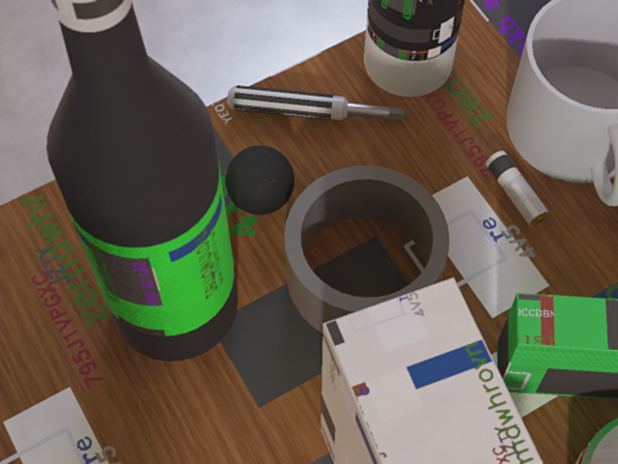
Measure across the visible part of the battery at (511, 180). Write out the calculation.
Physical size: about 5.2 cm
Edges: (492, 154), (540, 220)
Apparent size = sqrt((540 - 492)^2 + (220 - 154)^2) = 82 px
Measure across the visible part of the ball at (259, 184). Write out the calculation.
Physical size: about 4.1 cm
Edges: (259, 145), (259, 214)
Apparent size = 214 - 145 = 69 px
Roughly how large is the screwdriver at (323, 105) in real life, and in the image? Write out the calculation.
Physical size: about 11.5 cm
Edges: (227, 96), (404, 114)
Apparent size = sqrt((404 - 227)^2 + (114 - 96)^2) = 178 px
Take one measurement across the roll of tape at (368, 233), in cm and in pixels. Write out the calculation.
Physical size: about 9.7 cm
Edges: (286, 269), (439, 204)
Apparent size = sqrt((439 - 286)^2 + (269 - 204)^2) = 166 px
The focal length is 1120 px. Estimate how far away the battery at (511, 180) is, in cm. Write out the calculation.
Depth = focal length * physical size / apparent size = 1120 * 5.2 / 82 = 71.0 cm
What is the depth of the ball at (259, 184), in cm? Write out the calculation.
Depth = focal length * physical size / apparent size = 1120 * 4.1 / 69 = 66.6 cm
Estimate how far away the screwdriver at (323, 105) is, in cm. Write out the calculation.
Depth = focal length * physical size / apparent size = 1120 * 11.5 / 178 = 72.4 cm
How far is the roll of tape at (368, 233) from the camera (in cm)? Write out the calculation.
Depth = focal length * physical size / apparent size = 1120 * 9.7 / 166 = 65.4 cm
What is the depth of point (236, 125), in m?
0.733
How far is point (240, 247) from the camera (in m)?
0.693
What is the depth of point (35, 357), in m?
0.660
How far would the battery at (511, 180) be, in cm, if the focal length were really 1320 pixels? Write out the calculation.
Depth = focal length * physical size / apparent size = 1320 * 5.2 / 82 = 83.7 cm
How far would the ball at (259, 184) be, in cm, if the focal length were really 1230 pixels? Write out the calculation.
Depth = focal length * physical size / apparent size = 1230 * 4.1 / 69 = 73.1 cm
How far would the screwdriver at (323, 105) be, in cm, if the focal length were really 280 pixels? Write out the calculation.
Depth = focal length * physical size / apparent size = 280 * 11.5 / 178 = 18.1 cm
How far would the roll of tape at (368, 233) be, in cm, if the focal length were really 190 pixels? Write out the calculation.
Depth = focal length * physical size / apparent size = 190 * 9.7 / 166 = 11.1 cm
